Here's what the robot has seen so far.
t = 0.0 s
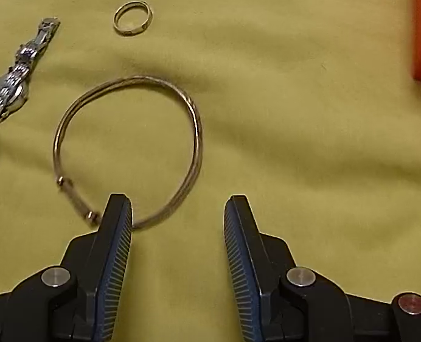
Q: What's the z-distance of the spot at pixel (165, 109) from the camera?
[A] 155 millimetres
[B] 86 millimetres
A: A
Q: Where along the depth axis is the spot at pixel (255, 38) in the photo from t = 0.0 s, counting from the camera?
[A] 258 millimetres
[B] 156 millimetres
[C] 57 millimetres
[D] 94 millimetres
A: B
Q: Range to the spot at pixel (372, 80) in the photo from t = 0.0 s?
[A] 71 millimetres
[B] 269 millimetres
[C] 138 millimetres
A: C
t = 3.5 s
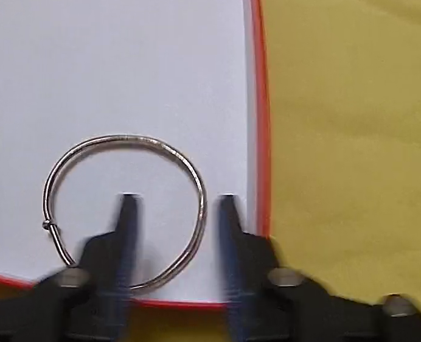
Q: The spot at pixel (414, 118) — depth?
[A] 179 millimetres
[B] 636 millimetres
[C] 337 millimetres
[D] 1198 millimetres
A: A
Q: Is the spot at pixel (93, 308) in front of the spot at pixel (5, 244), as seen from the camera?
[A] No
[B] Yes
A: B
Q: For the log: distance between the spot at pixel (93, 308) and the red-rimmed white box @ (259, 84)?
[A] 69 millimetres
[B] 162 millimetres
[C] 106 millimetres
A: C
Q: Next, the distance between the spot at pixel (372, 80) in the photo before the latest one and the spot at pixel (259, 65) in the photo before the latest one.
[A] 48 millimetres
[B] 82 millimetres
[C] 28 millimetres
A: A
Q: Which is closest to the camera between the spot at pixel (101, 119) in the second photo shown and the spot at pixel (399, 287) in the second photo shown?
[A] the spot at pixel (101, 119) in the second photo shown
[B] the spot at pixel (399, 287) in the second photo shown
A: B
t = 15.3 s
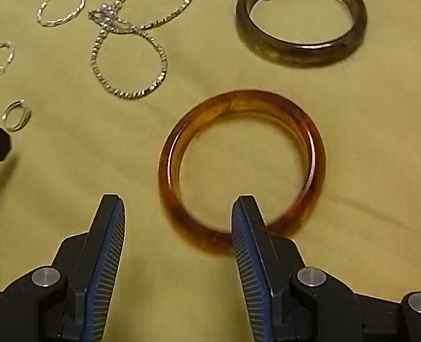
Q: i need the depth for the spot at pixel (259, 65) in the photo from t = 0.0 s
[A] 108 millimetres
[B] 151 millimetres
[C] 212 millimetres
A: B
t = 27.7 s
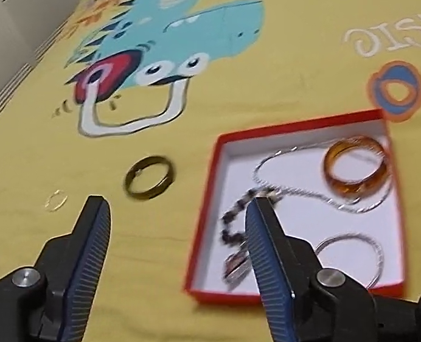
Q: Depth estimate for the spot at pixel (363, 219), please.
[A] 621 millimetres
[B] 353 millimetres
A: B
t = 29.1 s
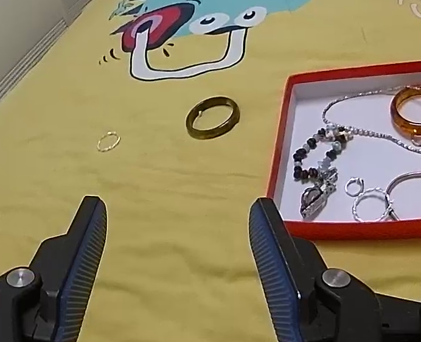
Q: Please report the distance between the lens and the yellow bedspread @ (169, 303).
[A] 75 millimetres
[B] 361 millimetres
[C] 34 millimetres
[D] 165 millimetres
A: B
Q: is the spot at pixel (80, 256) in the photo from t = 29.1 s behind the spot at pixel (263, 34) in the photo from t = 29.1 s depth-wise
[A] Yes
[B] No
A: B
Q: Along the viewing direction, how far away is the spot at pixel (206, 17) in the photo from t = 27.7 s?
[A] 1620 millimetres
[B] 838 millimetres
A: B
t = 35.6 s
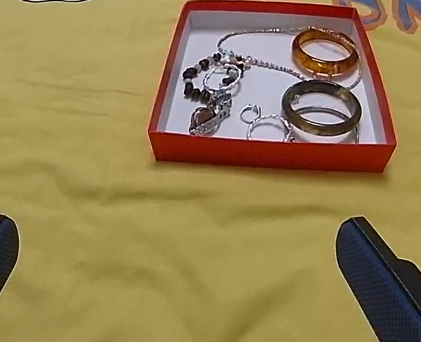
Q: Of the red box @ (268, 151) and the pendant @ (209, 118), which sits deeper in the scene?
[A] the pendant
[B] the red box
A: A
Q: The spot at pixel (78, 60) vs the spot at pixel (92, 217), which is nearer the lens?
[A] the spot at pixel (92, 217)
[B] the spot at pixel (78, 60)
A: A
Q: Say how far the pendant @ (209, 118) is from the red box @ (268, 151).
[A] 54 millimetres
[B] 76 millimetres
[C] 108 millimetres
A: B
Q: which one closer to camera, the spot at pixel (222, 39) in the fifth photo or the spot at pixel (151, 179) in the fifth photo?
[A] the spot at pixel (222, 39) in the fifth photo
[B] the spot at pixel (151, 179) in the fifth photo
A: B
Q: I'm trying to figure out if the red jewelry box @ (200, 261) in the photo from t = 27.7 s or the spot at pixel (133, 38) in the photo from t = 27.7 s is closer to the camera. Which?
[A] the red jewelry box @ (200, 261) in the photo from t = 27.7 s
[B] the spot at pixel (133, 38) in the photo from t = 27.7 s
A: A
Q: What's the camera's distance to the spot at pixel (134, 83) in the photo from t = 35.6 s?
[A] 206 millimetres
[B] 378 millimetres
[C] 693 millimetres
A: B
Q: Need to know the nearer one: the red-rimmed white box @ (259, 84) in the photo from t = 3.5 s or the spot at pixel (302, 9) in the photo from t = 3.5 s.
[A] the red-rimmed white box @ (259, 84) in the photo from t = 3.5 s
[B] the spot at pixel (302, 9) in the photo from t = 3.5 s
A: A
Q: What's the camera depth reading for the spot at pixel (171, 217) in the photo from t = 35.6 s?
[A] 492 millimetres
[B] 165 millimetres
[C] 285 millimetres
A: C
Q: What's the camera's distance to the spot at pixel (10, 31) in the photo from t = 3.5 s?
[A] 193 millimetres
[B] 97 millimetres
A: A
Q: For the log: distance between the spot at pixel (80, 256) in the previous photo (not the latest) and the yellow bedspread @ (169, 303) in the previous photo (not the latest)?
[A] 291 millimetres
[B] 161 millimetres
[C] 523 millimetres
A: A
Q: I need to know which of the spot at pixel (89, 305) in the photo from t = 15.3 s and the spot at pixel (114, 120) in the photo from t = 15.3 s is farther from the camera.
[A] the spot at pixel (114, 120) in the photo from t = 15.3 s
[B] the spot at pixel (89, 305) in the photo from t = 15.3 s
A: A
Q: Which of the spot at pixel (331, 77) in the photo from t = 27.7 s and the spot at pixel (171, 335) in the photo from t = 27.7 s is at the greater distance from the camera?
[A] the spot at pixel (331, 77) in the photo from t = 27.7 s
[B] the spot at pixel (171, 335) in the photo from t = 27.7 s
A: A
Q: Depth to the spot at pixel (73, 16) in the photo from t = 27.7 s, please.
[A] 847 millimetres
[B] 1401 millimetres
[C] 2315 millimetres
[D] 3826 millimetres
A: B
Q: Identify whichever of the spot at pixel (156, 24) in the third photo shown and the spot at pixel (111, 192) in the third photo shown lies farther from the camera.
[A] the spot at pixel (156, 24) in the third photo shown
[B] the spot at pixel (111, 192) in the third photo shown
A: A
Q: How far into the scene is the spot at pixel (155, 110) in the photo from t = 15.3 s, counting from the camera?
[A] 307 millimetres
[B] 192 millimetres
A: B
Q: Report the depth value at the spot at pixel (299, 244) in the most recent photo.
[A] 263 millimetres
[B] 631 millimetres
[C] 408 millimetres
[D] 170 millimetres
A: A
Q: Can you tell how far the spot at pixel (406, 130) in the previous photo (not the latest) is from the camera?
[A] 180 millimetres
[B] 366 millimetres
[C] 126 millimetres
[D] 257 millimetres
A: B
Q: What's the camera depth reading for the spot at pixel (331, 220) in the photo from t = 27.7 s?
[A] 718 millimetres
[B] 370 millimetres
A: B
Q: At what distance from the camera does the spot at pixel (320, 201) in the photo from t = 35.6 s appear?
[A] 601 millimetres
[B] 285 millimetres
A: B
